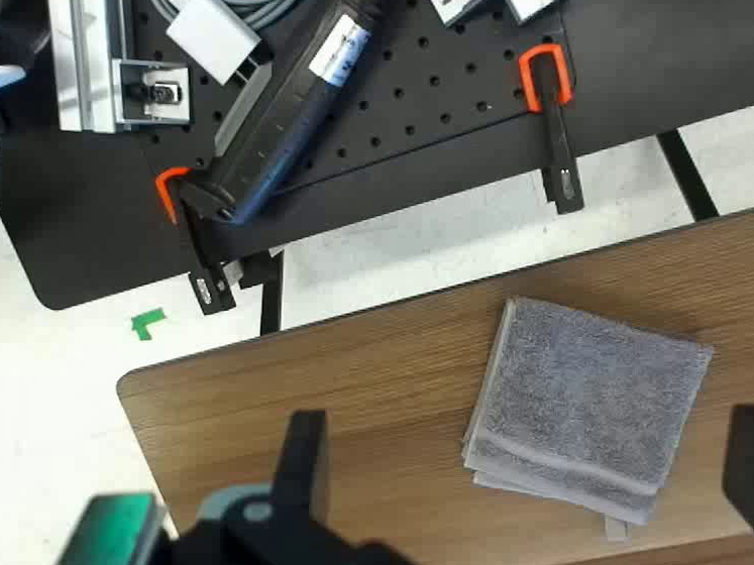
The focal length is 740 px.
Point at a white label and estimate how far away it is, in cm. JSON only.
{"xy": [331, 65], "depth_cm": 47.9}
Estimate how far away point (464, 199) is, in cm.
131.7
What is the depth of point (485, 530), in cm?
72.2
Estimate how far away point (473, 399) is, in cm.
67.7
